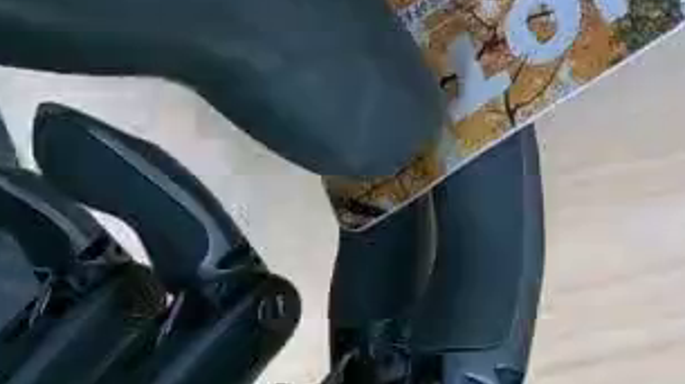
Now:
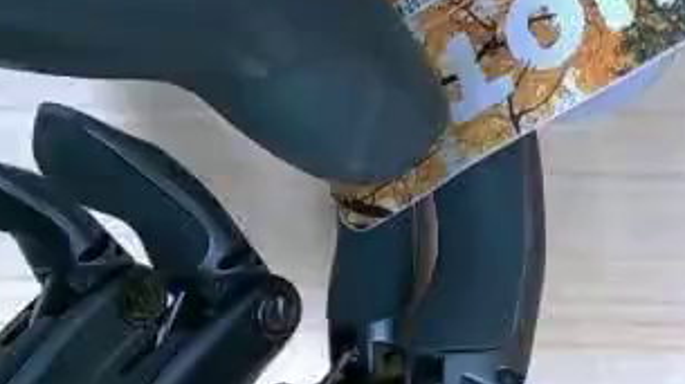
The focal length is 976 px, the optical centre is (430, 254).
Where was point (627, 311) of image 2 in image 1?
out of view
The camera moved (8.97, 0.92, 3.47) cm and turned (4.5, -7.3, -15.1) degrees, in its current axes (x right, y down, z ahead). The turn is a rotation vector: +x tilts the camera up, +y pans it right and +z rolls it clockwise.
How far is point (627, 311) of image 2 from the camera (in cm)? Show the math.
Same point in image 1: out of view, so can't triangulate
Depth by eye ≈ 14.8 cm
